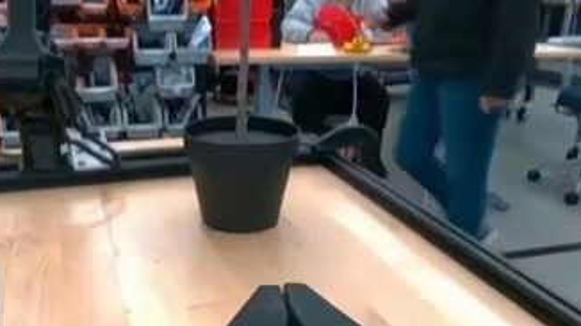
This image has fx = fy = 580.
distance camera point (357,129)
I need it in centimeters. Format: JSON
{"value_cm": 82.3}
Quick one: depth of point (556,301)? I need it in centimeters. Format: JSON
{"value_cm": 45.8}
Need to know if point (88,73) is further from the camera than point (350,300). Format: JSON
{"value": true}
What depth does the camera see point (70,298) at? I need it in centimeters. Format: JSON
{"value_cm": 44.4}
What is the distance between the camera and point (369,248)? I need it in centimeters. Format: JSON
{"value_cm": 57.2}
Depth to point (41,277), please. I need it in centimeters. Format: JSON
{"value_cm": 47.1}
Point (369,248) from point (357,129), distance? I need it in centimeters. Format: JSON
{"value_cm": 28.4}
